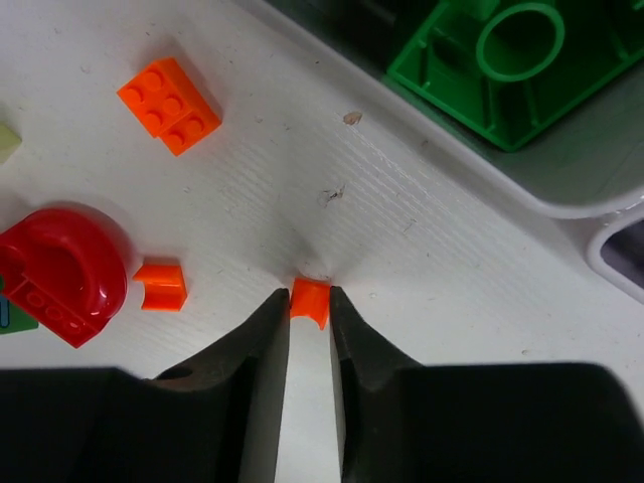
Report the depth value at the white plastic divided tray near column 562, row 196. roughly 62mm
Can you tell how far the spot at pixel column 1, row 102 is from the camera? roughly 127mm
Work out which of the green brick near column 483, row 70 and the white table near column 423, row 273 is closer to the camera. the green brick
